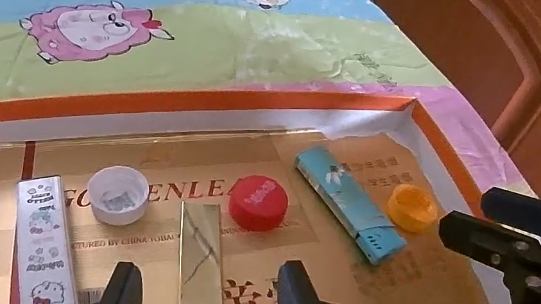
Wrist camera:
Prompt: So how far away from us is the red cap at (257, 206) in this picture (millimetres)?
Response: About 194 millimetres.

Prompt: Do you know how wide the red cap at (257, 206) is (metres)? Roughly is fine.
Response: I'd put it at 0.03 metres.

